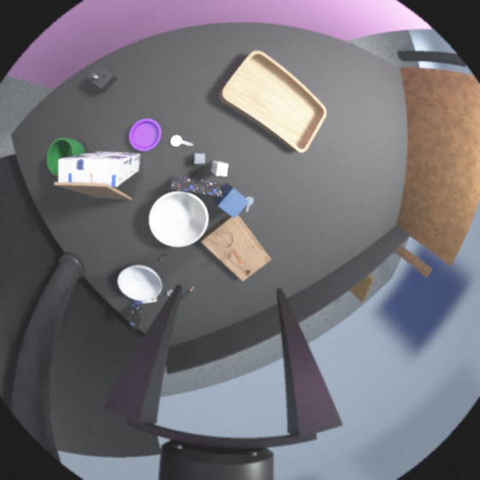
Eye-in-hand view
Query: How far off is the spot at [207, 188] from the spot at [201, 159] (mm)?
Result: 66 mm
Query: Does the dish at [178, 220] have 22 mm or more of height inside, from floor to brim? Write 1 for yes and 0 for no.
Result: 1
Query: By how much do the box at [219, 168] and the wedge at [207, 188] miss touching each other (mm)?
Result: 24 mm
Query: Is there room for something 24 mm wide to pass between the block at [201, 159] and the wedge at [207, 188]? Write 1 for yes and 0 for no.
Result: 1
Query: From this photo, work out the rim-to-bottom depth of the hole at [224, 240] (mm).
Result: 3 mm
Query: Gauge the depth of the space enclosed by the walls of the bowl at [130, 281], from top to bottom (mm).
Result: 43 mm
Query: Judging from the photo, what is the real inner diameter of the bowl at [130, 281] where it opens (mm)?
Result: 125 mm
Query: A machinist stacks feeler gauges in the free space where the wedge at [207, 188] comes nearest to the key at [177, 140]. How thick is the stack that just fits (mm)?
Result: 69 mm
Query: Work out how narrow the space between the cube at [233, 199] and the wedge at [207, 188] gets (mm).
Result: 7 mm
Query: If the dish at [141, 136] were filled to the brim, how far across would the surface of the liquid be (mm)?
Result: 62 mm
